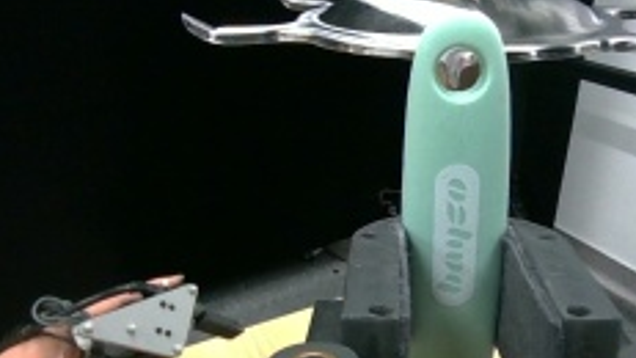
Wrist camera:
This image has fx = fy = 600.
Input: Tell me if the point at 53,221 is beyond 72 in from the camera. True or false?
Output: False
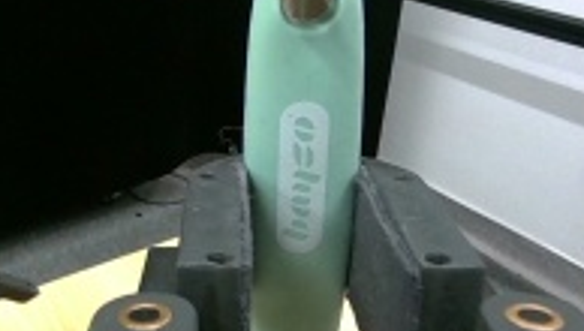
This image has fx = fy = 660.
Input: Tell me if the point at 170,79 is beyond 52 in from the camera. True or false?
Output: True
